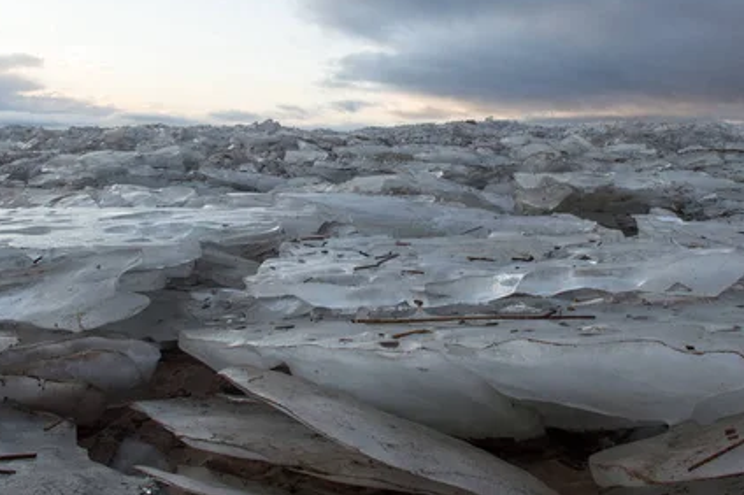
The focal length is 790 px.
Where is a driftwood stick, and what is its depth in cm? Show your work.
Pixel: (469, 318)
Edge pixels: (351, 320), (593, 315)
Apparent size = √((593 - 351)² + (320 - 315)²) = 242 px
Real size ≈ 41.8 cm
Depth = focal length · real size / apparent size = 790 · 41.8 / 242 = 136.5 cm
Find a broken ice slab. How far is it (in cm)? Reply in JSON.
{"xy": [553, 367], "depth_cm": 105.1}
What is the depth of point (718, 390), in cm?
100.4
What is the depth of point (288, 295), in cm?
159.2
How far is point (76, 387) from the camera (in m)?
1.249
